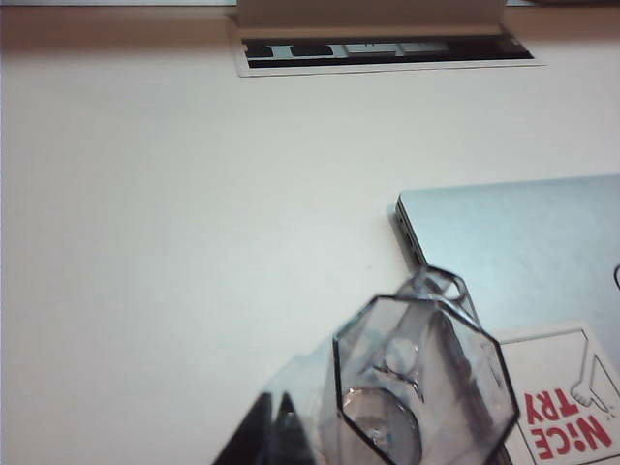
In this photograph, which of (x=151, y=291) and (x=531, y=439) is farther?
(x=151, y=291)

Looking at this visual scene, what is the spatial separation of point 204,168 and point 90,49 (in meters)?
0.219

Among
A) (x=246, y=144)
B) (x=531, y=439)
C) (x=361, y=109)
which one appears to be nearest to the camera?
(x=531, y=439)

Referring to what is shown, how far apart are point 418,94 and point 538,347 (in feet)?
1.018

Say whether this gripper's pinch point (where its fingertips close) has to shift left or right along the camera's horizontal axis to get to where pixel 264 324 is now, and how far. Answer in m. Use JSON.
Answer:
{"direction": "left", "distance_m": 0.027}

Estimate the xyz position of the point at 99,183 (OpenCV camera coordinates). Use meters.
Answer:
(-0.180, -0.041, 0.363)

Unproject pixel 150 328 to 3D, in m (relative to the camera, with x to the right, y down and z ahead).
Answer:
(-0.111, 0.063, 0.292)

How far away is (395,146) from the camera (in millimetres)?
435

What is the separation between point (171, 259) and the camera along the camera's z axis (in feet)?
1.071

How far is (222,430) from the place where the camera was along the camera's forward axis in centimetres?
25.9

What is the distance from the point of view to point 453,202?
14.44 inches

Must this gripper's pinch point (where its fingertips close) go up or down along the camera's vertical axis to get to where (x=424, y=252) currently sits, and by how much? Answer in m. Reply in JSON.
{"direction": "up", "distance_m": 0.024}

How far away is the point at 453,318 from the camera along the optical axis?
207 mm

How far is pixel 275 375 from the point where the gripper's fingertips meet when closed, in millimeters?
195

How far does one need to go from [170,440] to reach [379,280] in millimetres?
176

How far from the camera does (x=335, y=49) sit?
53.5cm

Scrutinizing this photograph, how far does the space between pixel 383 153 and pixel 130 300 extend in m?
0.260

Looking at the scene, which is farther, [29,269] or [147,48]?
[147,48]

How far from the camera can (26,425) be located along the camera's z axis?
24.8cm

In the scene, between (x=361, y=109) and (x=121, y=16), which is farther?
(x=121, y=16)

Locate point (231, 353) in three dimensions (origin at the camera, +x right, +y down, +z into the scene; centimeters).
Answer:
(-5.7, 7.8, 28.8)

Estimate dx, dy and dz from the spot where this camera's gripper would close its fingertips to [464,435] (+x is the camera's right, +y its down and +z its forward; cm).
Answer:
(7.2, 4.9, 9.5)

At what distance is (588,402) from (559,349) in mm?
35

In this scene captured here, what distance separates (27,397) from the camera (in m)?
0.258

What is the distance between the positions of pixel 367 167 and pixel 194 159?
158mm

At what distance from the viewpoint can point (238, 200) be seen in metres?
0.369

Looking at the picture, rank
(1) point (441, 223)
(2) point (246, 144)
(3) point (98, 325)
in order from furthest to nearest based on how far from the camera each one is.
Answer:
1. (2) point (246, 144)
2. (1) point (441, 223)
3. (3) point (98, 325)
